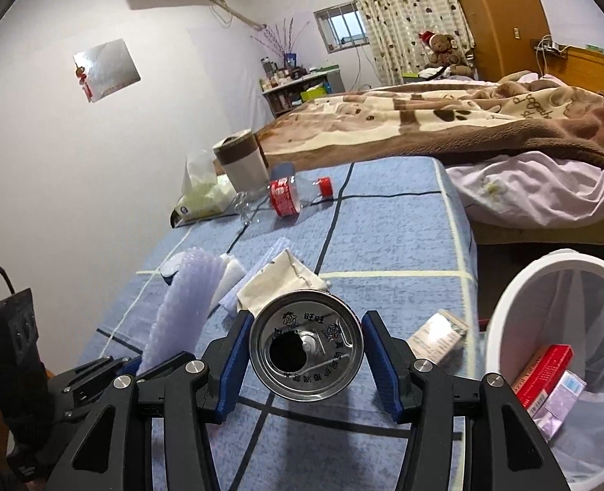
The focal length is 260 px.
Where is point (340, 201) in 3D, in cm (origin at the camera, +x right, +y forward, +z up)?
(5.8, 38.3, 6.7)

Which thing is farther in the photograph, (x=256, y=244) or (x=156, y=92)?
(x=156, y=92)

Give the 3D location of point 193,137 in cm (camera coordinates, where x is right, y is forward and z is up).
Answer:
(-74.7, 154.5, 74.4)

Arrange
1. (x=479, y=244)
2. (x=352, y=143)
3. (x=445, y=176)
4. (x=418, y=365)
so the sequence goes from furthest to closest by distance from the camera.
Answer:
(x=352, y=143), (x=479, y=244), (x=445, y=176), (x=418, y=365)

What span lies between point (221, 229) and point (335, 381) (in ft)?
1.31

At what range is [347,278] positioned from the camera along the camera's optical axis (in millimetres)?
264

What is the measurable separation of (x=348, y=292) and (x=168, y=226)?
144.4cm

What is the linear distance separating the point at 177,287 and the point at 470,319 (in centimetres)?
22.8

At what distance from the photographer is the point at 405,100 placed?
3.016ft

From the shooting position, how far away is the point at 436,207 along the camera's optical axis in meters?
0.30

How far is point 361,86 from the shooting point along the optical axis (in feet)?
7.25

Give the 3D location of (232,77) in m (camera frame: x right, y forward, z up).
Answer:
(-0.602, 1.828, 1.463)

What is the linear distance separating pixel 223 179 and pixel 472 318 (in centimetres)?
51.8

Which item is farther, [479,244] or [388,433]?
[479,244]

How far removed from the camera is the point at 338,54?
6.788ft

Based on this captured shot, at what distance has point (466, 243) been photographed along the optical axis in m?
0.26

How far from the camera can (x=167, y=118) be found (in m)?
1.34

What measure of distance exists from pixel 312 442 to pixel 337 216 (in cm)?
28.3

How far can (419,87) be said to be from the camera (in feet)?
3.97

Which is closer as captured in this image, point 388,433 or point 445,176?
point 388,433

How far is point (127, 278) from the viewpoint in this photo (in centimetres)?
114.7

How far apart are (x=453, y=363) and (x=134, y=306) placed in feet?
1.51

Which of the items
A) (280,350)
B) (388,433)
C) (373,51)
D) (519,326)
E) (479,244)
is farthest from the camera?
(373,51)
